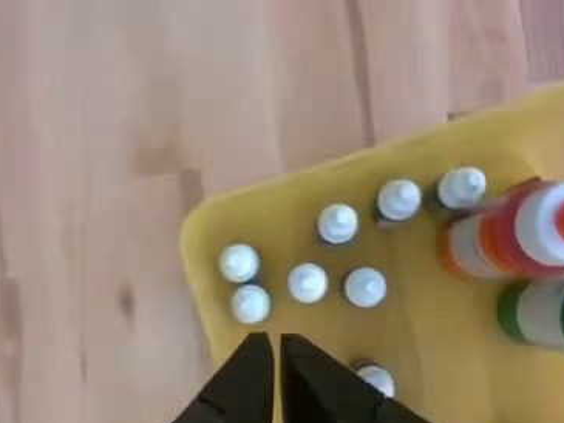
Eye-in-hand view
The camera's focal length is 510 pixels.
Prompt: What gripper opening do I need for the small food coloring seen at (308, 284)? Answer in inches.
Response: 0.7 inches

Prompt: depth of the small food coloring seen at (308, 284)
Answer in inches.
Response: 8.9 inches

